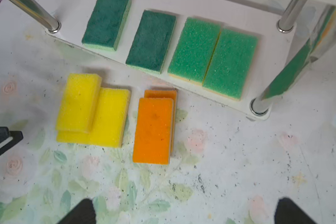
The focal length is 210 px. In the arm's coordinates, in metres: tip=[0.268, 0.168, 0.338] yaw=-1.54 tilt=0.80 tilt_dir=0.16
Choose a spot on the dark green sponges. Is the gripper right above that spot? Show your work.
Dark green sponges: at (107, 22)
Where the gripper would land: (205, 176)
Offset right in the picture ≈ -0.187 m
Offset up in the picture ≈ 0.278 m
Picture right, in the arm's axes = (cos(yaw), sin(yaw)) = (cos(-1.54), sin(-1.54)) = (0.031, -1.000)
Picture up, in the arm's axes = (-sin(yaw), cos(yaw)) = (1.000, 0.031)
Move = offset right · picture right + offset up · picture up = -0.187 · (0.031, -1.000) + 0.278 · (1.000, 0.031) = (0.272, 0.196) m
New position = tip + move = (0.268, 0.168) + (0.272, 0.196) = (0.540, 0.364) m
Distance to move = √(0.272² + 0.196²) = 0.335 m
Lined up (within 0.02 m)? 0.335 ≥ 0.02, so no
